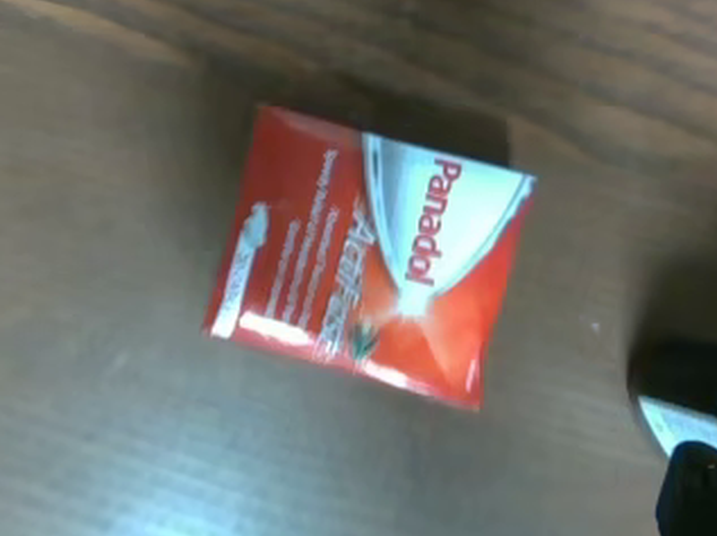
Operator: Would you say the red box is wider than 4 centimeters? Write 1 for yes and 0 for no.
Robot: 1
